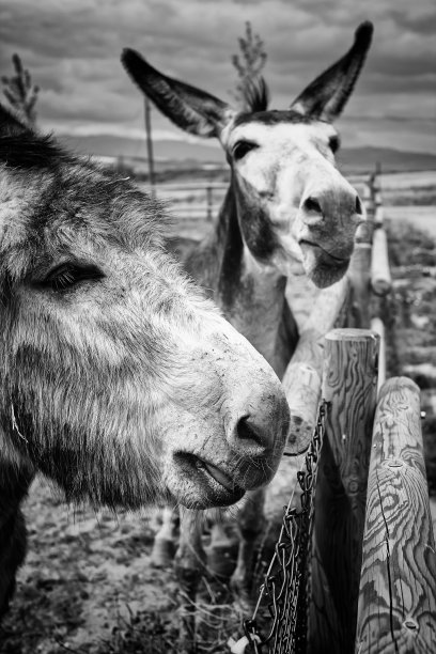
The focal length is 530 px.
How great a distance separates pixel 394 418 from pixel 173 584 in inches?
104

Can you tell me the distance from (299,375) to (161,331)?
1.03m

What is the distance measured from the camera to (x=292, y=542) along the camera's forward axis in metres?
1.48

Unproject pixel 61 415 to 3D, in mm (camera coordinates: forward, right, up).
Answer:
(1550, -459, -258)

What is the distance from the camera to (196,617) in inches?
124

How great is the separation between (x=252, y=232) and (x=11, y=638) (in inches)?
113

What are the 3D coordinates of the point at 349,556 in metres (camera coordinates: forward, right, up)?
(2.05, 0.51, -0.89)

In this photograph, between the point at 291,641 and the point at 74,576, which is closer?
the point at 291,641

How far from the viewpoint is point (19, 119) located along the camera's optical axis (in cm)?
219

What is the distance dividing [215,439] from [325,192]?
1634mm

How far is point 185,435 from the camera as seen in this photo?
54.2 inches

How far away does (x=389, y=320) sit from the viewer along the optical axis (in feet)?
27.2

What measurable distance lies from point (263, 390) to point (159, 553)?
10.4 ft

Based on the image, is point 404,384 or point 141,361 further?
point 404,384

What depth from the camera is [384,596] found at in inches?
40.3

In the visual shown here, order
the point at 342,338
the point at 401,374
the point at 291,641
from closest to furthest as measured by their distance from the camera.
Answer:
the point at 291,641 < the point at 342,338 < the point at 401,374

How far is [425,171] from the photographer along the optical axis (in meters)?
57.5

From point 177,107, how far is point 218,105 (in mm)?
273

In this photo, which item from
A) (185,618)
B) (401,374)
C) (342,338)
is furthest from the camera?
(401,374)

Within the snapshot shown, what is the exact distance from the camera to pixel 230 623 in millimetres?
3127

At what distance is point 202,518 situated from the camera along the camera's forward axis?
2.08m

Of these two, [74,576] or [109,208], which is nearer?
[109,208]

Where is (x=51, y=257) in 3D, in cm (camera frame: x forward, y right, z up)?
(147, -46, 19)
